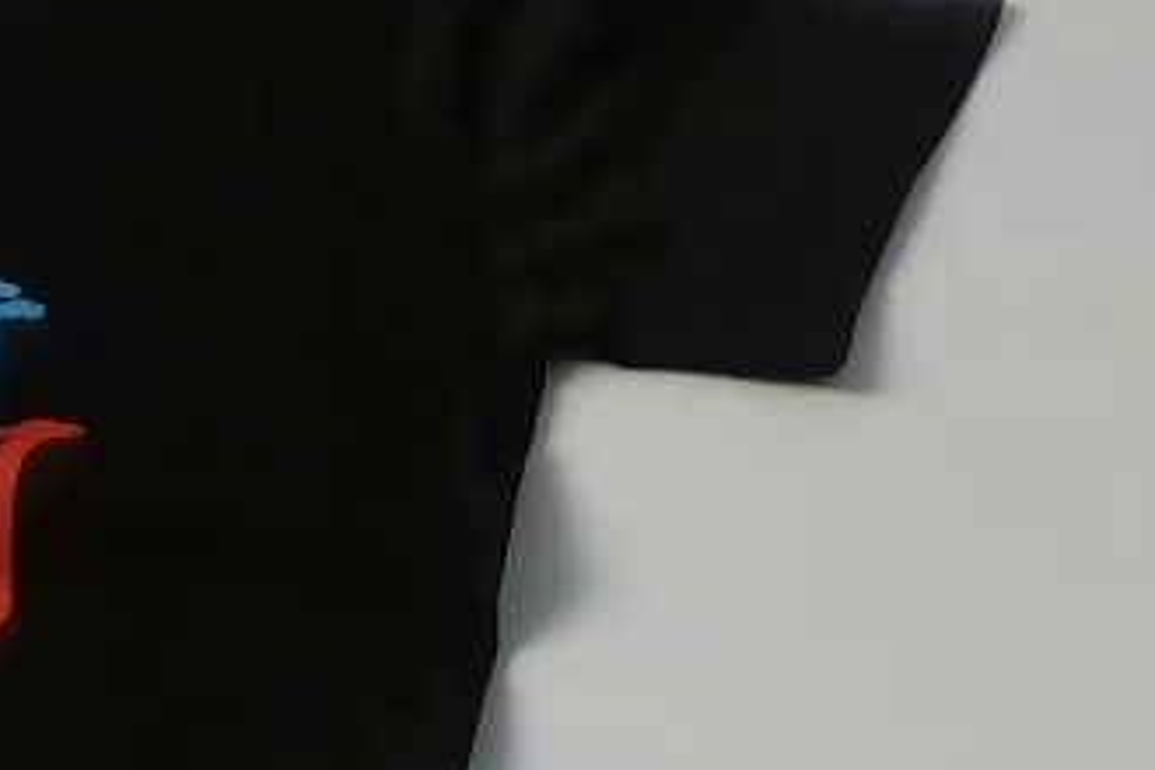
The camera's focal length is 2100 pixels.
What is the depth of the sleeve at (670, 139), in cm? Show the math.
Physical span ≈ 13.4 cm
Edges: (451, 55), (895, 226)
Span in the image = √((895 - 451)² + (226 - 55)²) = 476 px
Distance from the camera = focal length × physical span / span in the image = 2100 × 13.4 / 476 = 59.1 cm
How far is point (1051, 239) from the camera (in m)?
0.557
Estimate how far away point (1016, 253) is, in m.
0.553
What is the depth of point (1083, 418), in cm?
51.5
